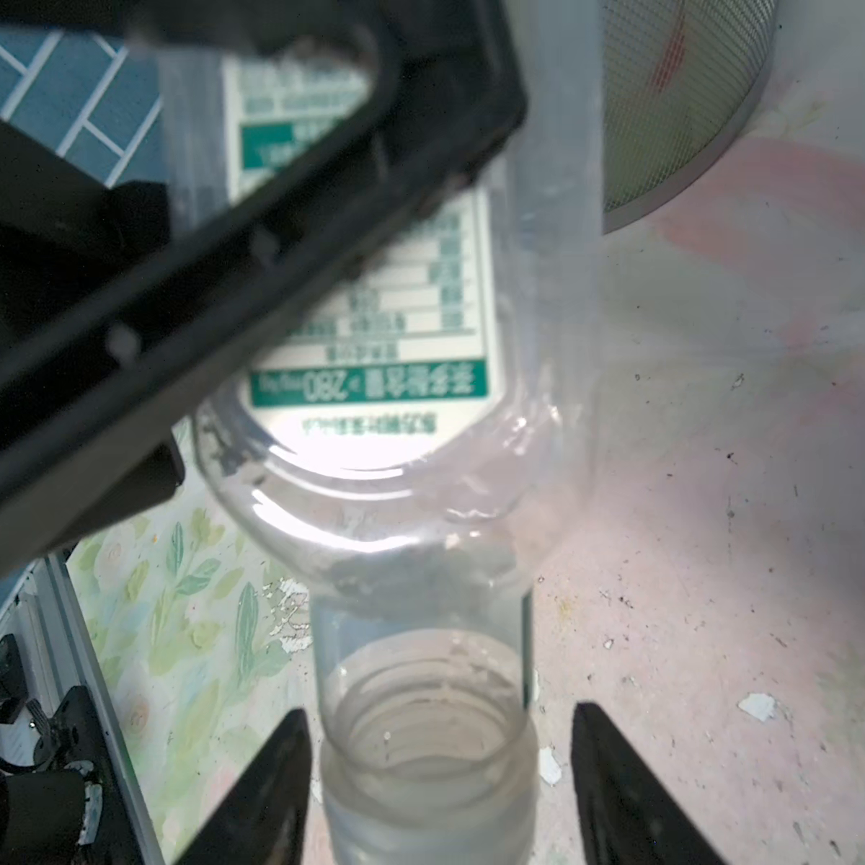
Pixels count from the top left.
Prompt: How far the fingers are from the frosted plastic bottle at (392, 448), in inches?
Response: 2.4 inches

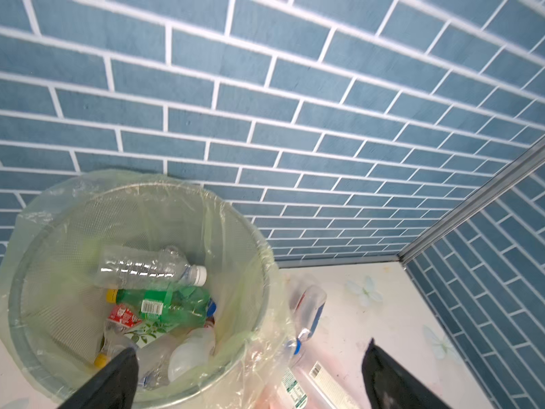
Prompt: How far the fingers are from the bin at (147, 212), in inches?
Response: 12.4 inches

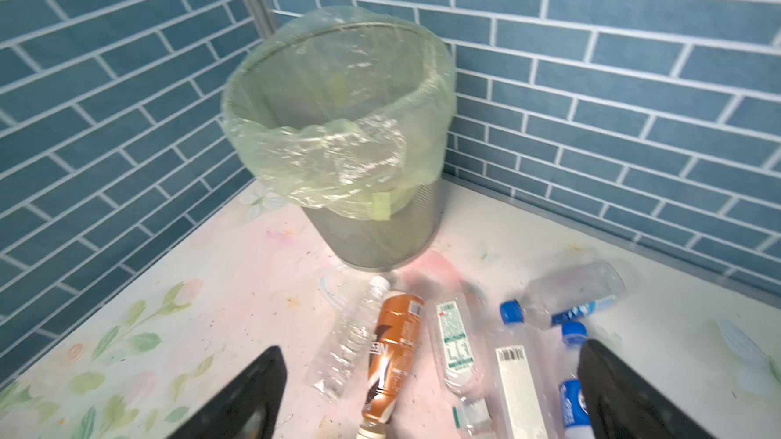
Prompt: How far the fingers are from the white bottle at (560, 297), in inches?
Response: 14.0 inches

